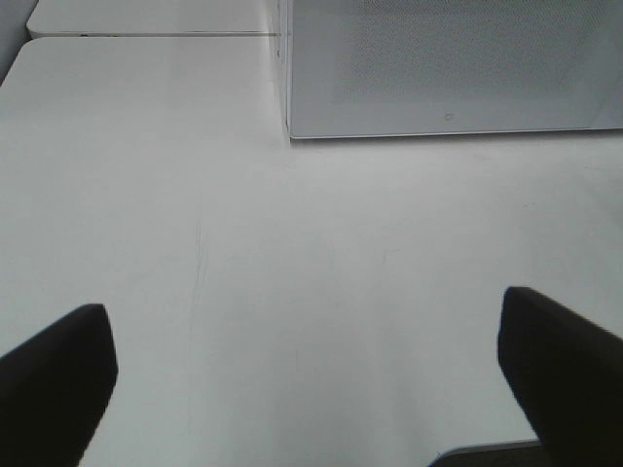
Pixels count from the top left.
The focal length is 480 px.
The distance from the camera to pixel (x=363, y=285) is 43.1 cm.
The camera depth at pixel (x=604, y=47) is 49.4 cm.
Pixel (x=549, y=187) appears at a camera distance of 52.3 cm.
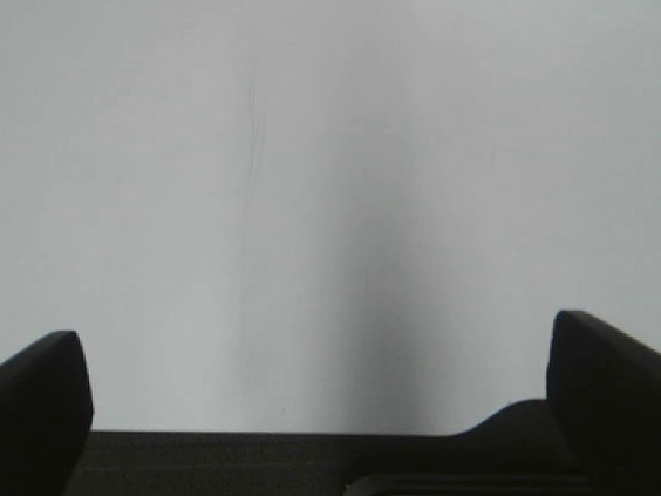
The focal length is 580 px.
The distance from the camera to pixel (x=649, y=154) is 41.5 cm.
The camera depth at pixel (x=620, y=172) is 41.2 cm.
Pixel (x=189, y=274) appears at a camera distance of 38.4 cm.
